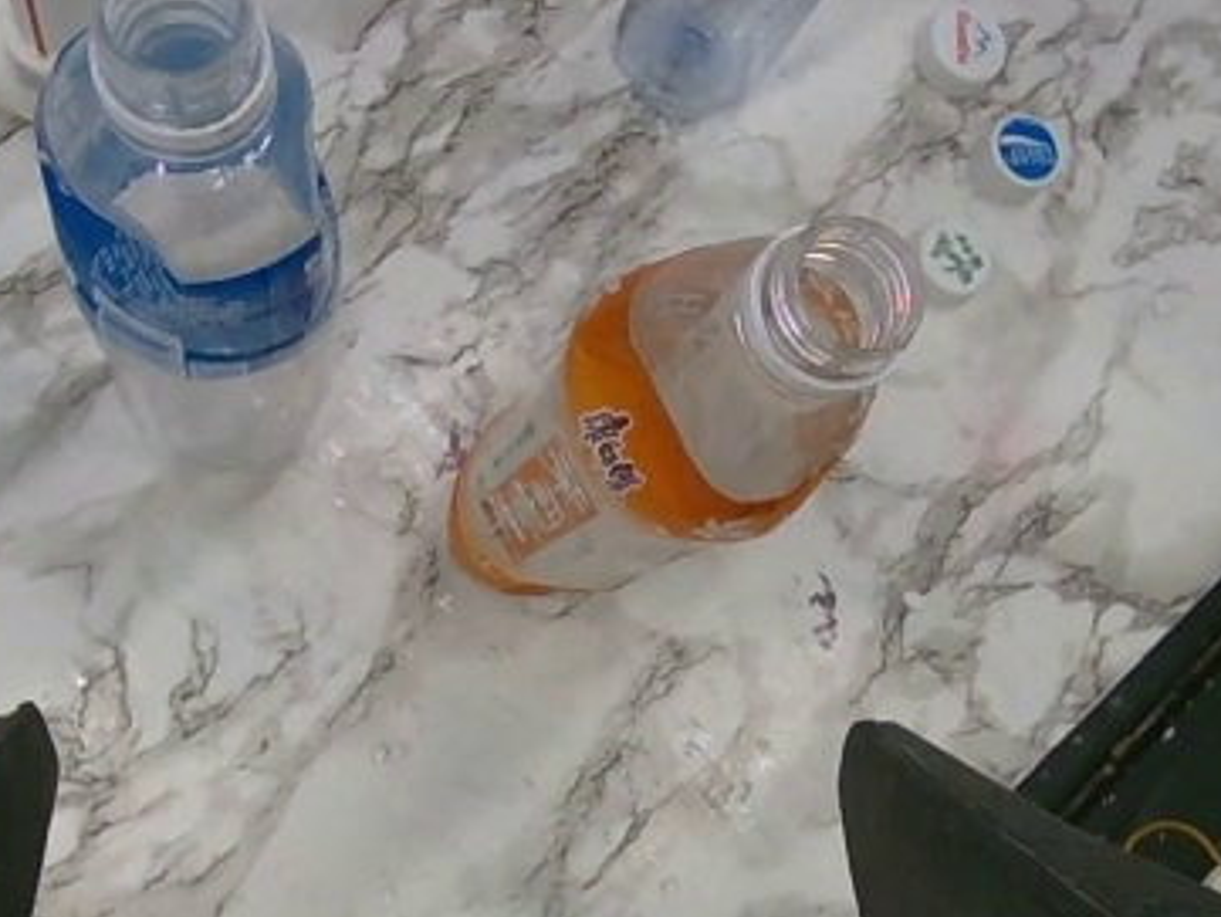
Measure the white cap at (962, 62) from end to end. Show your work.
Physical size ≈ 3.3 cm
Edge pixels: (962, 8), (962, 96)
Apparent size = 96 - 8 = 88 px
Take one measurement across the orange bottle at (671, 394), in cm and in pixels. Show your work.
Physical size ≈ 5.8 cm
Edge pixels: (583, 319), (800, 503)
Apparent size = √((800 - 583)² + (503 - 319)²) = 285 px
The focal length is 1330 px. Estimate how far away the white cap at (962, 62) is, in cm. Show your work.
Depth = focal length × physical size / apparent size = 1330 × 3.3 / 88 = 49.9 cm
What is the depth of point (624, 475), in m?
0.276
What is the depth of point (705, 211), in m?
0.468
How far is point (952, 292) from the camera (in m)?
0.474
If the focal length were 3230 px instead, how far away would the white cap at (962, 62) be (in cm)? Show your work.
Depth = focal length × physical size / apparent size = 3230 × 3.3 / 88 = 121.1 cm
